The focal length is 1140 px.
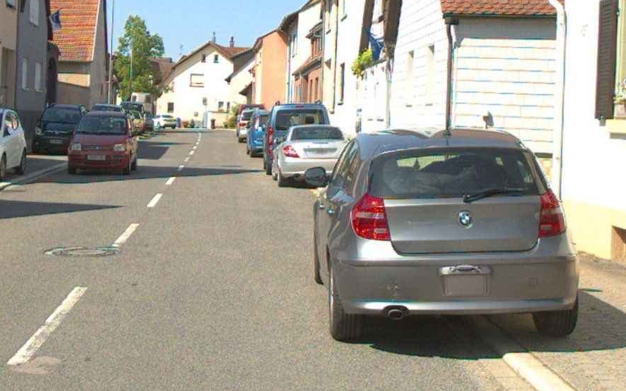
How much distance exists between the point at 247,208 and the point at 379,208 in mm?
11611

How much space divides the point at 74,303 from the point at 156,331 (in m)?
1.35

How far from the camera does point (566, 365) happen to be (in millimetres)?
7225

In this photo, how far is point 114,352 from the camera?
7582 mm

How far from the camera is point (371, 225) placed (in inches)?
299

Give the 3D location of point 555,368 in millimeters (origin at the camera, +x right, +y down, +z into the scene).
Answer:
(1489, 1010, 7203)

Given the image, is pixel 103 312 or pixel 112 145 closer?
pixel 103 312

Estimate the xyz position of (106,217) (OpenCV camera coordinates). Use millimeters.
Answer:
(-3099, 317, 16931)

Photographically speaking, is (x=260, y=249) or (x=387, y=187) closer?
(x=387, y=187)

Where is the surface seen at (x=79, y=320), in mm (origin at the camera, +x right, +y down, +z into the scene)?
(-1772, 902, 8615)

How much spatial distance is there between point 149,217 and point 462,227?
10090 mm

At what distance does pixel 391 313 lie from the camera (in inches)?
313

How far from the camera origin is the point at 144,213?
57.8 ft

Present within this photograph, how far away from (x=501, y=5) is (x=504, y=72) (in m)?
1.15

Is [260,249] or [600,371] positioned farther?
[260,249]

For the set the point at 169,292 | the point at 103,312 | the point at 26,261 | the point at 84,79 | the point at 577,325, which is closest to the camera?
the point at 577,325

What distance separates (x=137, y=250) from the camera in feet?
42.1

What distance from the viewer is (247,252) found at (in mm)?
12808

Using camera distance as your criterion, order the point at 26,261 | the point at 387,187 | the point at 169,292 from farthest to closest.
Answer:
the point at 26,261, the point at 169,292, the point at 387,187

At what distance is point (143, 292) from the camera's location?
10.1 meters

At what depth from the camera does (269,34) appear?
78550mm

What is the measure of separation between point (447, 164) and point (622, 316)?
6.80 feet

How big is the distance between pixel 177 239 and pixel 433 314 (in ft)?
20.5
